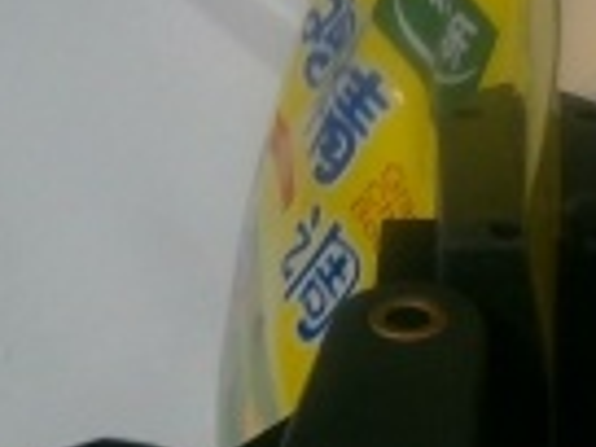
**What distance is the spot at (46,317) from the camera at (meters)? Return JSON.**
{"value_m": 0.311}

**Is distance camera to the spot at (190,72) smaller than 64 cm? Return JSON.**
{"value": true}

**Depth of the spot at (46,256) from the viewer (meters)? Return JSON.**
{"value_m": 0.324}

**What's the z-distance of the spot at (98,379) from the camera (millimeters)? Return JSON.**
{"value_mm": 295}

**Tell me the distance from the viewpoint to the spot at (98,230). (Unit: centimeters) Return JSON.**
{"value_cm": 32.4}

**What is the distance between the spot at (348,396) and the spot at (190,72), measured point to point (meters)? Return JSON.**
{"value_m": 0.297}

